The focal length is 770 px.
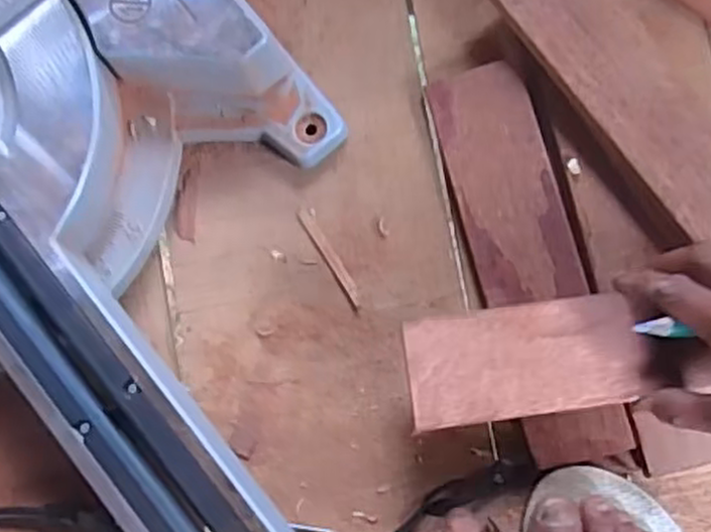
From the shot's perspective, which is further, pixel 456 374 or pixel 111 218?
pixel 111 218

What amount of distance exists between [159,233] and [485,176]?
22.3cm

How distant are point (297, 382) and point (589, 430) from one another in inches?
7.51

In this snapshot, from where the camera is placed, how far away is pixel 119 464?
1.466 ft

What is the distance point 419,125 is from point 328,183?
74 mm

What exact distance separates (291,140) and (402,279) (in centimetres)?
11.9

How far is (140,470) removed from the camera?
44.7 cm

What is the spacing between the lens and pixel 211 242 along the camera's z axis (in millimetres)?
525

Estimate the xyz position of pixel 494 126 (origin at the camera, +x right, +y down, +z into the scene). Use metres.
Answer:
(0.092, -0.092, 0.505)

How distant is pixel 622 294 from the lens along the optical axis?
45.5 centimetres

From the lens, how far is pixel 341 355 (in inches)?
20.21

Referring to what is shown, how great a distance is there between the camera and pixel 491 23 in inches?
20.53

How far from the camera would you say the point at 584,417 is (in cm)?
48.3

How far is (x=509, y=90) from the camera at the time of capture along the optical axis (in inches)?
19.85

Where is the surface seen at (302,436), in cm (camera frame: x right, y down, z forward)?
(-3.5, 11.3, 51.0)

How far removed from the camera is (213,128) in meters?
0.516

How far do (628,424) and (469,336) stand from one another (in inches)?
5.01

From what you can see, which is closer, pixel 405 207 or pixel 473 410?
pixel 473 410

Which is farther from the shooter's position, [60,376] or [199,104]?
[199,104]

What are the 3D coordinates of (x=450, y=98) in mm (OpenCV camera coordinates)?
(64, -113, 512)

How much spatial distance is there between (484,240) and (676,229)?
0.119m
